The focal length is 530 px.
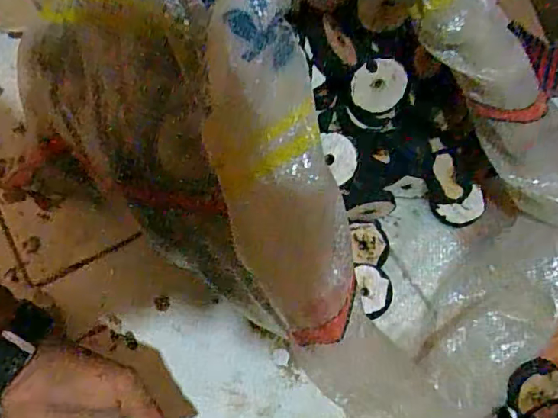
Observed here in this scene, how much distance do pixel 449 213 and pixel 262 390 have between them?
236mm

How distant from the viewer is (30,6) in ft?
1.740

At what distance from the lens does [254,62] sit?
0.935ft

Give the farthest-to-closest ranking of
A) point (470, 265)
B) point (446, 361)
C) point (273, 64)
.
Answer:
point (470, 265)
point (446, 361)
point (273, 64)

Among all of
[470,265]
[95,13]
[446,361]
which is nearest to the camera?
[95,13]

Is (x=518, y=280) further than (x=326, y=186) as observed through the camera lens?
Yes

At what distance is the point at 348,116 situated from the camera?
481 mm

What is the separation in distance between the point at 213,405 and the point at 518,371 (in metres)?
0.254

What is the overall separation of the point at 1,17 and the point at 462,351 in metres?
0.560

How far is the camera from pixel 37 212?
514mm

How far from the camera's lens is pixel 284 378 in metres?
0.453

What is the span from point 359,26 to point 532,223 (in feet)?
0.738

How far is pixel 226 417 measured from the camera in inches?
17.39

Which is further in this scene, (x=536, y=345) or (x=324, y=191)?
(x=536, y=345)

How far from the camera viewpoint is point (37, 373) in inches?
13.94

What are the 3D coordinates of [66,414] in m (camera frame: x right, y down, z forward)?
(-0.145, 0.140, 0.363)

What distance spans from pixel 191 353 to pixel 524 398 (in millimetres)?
279

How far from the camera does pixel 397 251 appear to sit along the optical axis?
49.8 cm

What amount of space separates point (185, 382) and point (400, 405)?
181mm

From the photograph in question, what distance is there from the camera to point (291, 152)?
0.290m

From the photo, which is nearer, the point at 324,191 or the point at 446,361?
the point at 324,191

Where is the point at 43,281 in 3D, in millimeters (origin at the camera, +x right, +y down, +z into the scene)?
(-216, 66, 487)

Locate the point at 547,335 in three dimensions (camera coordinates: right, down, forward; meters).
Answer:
(0.219, 0.103, 0.423)
